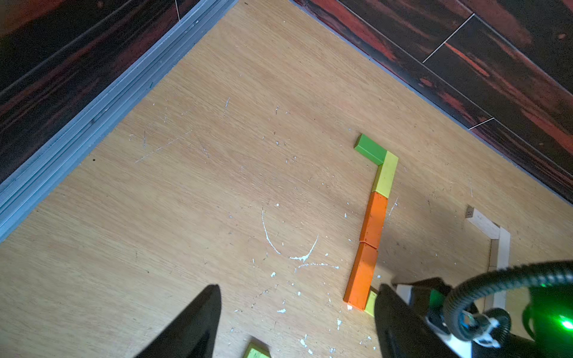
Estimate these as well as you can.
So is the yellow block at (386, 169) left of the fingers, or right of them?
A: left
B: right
B
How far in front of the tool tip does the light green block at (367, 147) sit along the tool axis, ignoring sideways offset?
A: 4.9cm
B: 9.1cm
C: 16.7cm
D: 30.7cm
D
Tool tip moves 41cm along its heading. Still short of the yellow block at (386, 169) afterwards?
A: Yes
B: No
B
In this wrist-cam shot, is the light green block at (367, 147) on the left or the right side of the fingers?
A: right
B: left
A
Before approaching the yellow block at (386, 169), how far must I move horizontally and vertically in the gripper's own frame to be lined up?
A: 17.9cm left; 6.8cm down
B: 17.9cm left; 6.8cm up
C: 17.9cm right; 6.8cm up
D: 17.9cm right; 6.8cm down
D
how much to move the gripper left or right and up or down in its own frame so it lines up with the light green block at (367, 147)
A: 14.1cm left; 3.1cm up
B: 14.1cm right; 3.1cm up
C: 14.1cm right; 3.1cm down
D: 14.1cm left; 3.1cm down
C
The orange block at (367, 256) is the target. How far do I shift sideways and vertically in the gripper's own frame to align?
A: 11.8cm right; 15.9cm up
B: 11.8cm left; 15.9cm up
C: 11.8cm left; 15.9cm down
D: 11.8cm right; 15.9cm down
D
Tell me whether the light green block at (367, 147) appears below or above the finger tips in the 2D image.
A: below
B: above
B
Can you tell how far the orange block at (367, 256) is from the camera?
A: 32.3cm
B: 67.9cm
A
